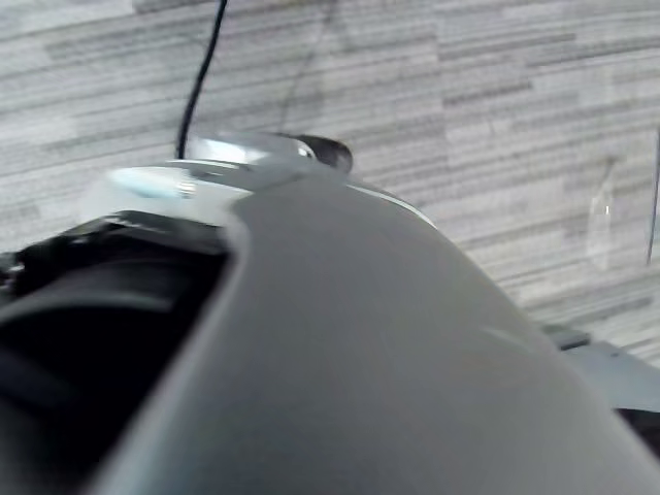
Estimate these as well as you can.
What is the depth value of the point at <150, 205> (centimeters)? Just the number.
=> 19.4
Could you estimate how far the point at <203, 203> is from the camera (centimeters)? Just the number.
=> 16.9
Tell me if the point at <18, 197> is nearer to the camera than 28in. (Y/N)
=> Y
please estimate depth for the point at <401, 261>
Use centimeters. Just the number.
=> 13.1
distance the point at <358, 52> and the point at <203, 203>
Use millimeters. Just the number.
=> 658
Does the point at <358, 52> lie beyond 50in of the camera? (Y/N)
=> N
